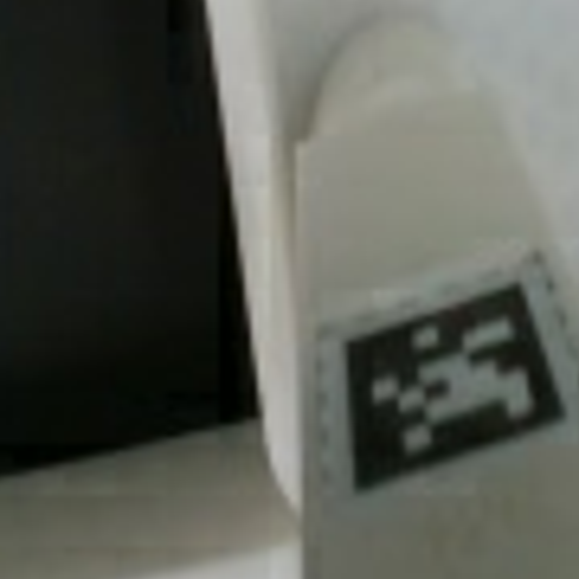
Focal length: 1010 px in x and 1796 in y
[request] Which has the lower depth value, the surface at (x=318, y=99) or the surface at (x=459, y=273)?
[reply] Comparing the surface at (x=318, y=99) with the surface at (x=459, y=273), the nearer to the camera is the surface at (x=459, y=273).
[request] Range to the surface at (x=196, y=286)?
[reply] The camera sees the surface at (x=196, y=286) at a depth of 191 millimetres.
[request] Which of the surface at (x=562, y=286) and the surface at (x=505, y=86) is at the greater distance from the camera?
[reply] When the surface at (x=562, y=286) and the surface at (x=505, y=86) are compared by camera distance, the farther is the surface at (x=505, y=86).
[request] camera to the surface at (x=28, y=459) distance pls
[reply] The distance from the camera to the surface at (x=28, y=459) is 200 millimetres.
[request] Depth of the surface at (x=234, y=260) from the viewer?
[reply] From the lens, the surface at (x=234, y=260) is about 190 millimetres away.
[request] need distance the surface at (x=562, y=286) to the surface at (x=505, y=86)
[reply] The estimated distance from the surface at (x=505, y=86) to the surface at (x=562, y=286) is 74 millimetres.
